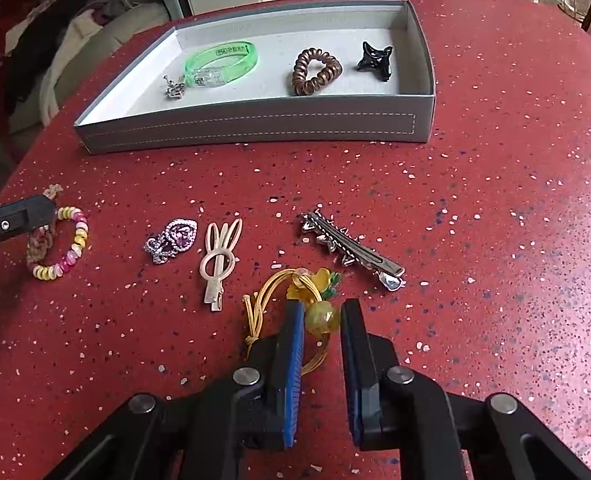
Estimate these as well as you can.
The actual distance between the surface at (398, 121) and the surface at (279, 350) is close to 6 in.
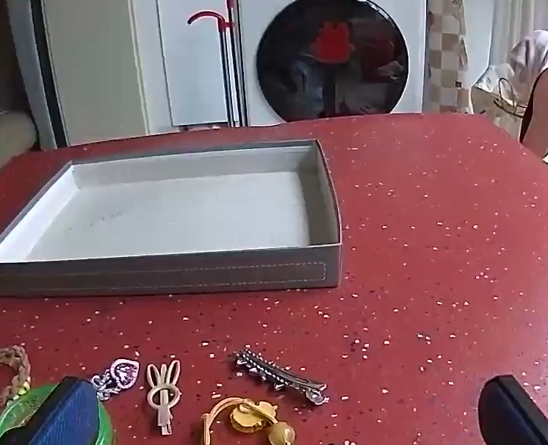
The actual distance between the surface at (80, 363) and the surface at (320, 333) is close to 6 in.
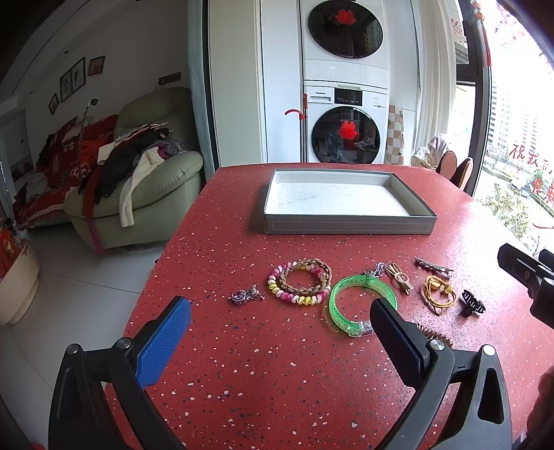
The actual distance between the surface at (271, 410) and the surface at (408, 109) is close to 76 in.
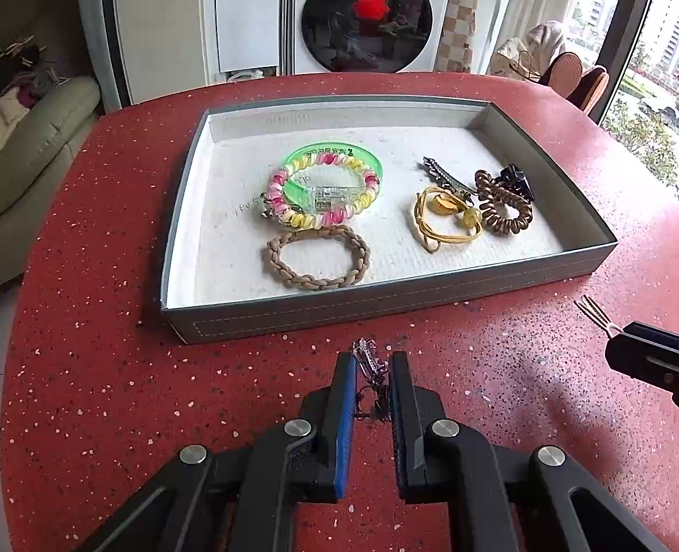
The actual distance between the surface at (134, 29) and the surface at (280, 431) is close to 43 in.
